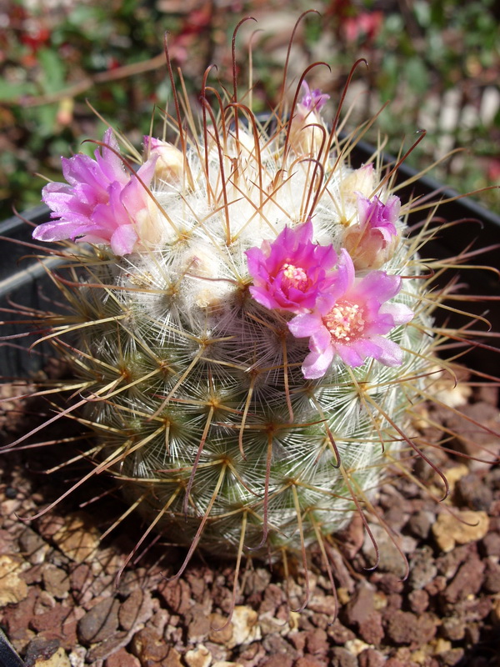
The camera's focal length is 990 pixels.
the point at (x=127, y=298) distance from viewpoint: 15.2 centimeters
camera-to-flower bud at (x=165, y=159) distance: 15.9 centimeters
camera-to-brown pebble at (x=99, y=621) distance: 17.0 centimeters
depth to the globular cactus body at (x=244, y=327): 14.4 centimeters
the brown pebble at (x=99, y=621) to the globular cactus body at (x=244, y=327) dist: 6.2 centimeters
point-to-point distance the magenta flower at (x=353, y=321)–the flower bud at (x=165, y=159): 4.3 centimeters
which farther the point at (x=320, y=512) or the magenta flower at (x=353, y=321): the point at (x=320, y=512)
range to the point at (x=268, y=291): 13.7 centimeters
